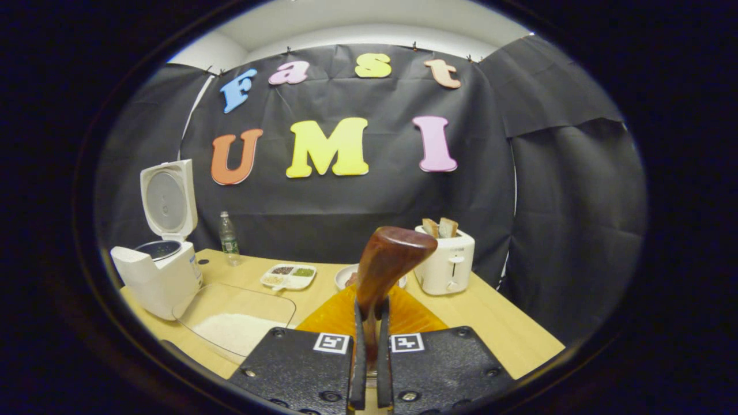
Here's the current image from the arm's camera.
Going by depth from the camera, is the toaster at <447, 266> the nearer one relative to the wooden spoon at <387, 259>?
No
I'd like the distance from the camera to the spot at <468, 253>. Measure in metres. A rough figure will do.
0.38
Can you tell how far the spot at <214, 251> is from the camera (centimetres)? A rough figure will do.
67
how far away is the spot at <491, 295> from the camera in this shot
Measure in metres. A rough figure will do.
0.35
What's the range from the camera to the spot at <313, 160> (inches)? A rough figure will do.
29
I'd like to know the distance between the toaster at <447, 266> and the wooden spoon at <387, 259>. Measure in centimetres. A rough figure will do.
37
